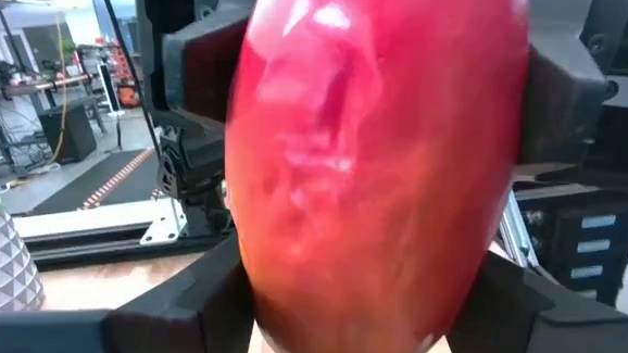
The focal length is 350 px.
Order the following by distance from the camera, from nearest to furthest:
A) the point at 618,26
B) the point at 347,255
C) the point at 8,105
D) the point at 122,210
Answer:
1. the point at 347,255
2. the point at 618,26
3. the point at 122,210
4. the point at 8,105

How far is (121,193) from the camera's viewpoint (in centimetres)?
265.6

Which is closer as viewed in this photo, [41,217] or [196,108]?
[196,108]

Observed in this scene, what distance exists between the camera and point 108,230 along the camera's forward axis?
1.650ft

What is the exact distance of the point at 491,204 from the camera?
0.210 feet

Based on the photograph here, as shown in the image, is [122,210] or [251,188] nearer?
[251,188]

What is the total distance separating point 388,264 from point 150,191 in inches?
113.14

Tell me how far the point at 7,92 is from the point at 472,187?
445.0 centimetres

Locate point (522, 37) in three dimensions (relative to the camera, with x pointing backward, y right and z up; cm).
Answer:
(-5.7, 3.4, 2.3)

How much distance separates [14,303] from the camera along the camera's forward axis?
35.6 centimetres

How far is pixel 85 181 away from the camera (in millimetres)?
2978

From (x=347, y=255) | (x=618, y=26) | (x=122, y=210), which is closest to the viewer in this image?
(x=347, y=255)

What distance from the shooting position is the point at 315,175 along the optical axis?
60 millimetres

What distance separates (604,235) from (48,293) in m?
0.733

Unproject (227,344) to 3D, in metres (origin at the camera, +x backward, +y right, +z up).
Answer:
(-0.072, -0.018, -0.035)

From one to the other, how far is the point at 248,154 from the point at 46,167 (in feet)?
13.934

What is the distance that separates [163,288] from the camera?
66 millimetres

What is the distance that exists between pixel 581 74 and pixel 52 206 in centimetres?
320.4

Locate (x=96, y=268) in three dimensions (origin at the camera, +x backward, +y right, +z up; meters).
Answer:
(-0.446, -0.281, -0.119)

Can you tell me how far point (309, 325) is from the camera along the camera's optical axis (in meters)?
0.071

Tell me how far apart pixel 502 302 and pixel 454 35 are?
1.94 inches

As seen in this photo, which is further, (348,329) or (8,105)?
(8,105)

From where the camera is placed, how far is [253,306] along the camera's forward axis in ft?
0.284
